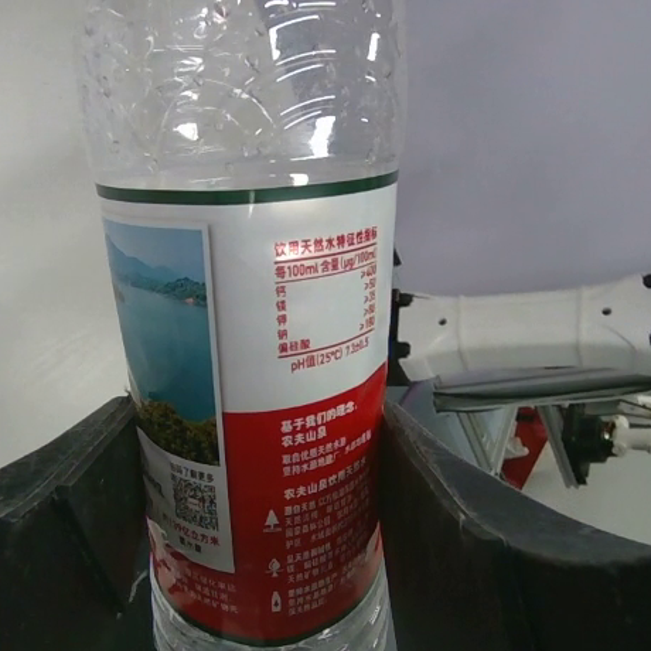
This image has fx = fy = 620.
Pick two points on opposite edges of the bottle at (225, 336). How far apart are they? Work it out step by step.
Actual span ~ 5.0 cm
Endpoints: (122, 336), (387, 336)
Span in the image = 387 - 122 = 265 px
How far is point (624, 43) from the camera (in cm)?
61.9
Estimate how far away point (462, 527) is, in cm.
7.3
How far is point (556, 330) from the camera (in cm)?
46.0
